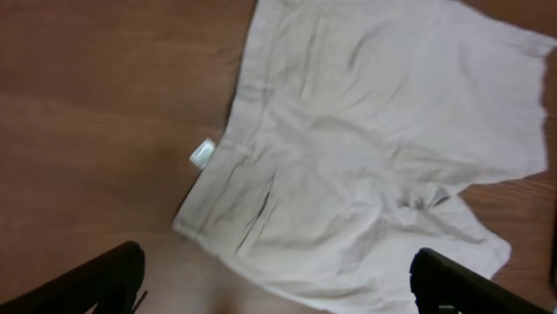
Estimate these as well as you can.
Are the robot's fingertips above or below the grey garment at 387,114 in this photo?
Below
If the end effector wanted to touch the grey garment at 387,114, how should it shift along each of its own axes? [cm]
Right: 17.8 cm, down: 6.9 cm and forward: 37.9 cm
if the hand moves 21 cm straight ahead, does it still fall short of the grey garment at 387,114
Yes
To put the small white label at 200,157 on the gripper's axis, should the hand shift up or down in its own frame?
Down
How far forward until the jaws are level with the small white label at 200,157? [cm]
Around 30.4 cm
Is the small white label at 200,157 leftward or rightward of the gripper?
Left
